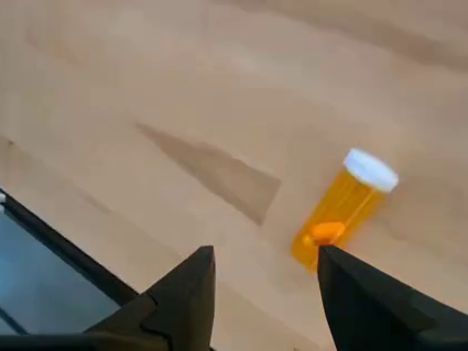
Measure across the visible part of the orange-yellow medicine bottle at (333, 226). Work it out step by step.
Real span: about 6.9 cm
Edges: (307, 266), (378, 159)
Span in pixels = sqrt((378 - 307)^2 + (266 - 159)^2) = 128 px
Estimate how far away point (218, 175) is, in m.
0.22
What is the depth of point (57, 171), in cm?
29.6
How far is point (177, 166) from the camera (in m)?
0.24
